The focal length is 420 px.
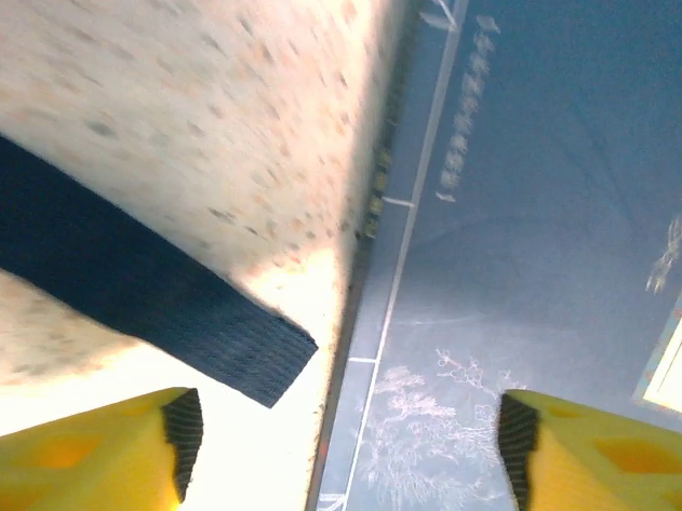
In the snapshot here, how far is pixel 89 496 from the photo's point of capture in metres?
0.06

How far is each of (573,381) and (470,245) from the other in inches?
2.48

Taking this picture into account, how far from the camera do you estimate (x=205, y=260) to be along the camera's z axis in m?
0.11

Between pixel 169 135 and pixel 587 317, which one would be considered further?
pixel 587 317

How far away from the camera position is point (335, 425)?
0.14 metres

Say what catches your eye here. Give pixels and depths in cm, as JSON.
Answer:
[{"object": "dark strap", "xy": [135, 288], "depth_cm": 10.3}]

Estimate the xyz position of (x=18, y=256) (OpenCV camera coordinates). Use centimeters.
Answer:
(-7.0, 0.0, 9.1)

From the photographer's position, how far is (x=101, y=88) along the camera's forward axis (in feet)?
0.31

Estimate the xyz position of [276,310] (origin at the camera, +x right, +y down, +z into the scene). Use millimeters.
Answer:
(-19, 16, 125)

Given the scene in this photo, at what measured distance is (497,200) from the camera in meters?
0.13

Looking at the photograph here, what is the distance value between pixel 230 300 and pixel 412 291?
0.06 meters

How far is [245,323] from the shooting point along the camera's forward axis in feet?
0.39

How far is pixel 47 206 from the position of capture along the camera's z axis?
92mm

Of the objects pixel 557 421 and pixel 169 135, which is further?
pixel 169 135

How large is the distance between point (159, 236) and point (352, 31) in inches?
3.04

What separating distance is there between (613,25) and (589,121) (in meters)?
0.03

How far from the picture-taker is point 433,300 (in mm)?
137

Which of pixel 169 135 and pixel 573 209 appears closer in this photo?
pixel 169 135
